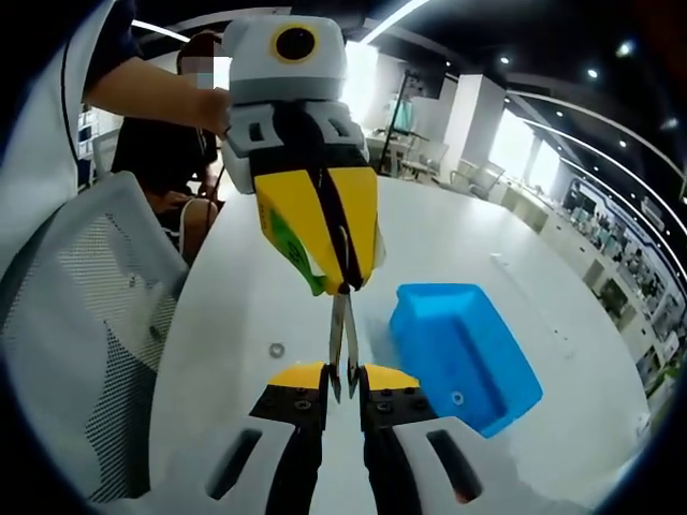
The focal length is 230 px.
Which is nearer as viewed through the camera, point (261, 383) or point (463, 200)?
point (261, 383)

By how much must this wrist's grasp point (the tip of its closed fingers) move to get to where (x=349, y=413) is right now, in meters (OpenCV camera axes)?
(-0.001, 0.066, 0.035)

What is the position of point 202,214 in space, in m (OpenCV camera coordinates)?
(-0.423, -0.140, 0.562)

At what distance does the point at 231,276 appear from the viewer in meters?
0.26

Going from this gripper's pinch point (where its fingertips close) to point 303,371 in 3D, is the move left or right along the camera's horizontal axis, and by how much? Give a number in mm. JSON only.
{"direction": "left", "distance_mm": 24}

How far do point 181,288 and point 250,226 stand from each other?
0.516 feet

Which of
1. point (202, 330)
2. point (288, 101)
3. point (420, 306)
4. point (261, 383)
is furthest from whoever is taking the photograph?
point (420, 306)

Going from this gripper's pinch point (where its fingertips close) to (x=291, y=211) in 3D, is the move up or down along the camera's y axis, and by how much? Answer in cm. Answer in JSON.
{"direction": "up", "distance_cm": 7.9}

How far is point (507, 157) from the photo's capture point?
10.682 ft

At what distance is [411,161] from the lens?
3.04m

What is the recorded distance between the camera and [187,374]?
0.15 meters

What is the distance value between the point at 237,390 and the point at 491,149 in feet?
15.14

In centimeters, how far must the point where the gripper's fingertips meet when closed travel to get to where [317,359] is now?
8.5

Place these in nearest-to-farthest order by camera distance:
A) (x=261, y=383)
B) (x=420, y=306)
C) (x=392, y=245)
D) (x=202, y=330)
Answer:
(x=261, y=383) → (x=202, y=330) → (x=420, y=306) → (x=392, y=245)

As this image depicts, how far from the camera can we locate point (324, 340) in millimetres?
217

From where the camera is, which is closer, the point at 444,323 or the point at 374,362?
the point at 374,362

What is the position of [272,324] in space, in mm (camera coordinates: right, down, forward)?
(-76, 65, 219)

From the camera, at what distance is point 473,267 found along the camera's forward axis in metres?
0.39

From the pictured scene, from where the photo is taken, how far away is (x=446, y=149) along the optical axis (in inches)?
115.21

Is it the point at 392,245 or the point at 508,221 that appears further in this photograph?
the point at 508,221

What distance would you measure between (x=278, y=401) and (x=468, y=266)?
16.23 inches

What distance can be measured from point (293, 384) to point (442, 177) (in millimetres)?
3622

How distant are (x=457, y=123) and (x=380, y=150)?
2.29 meters

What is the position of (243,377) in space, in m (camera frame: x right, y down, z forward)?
(-0.091, 0.102, 0.166)

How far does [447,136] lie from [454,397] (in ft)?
14.26

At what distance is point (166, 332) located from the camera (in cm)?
18.9

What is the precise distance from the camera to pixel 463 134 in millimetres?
3033
